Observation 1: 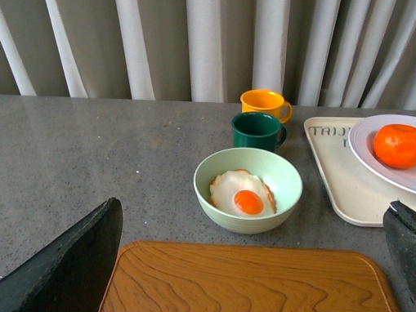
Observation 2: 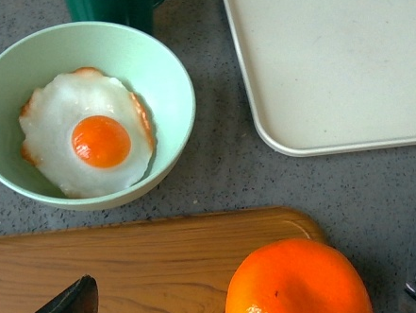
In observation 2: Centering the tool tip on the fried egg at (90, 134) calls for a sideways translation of 8.6cm to the left.
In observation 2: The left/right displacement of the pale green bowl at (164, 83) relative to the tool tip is 4.0cm to the left.
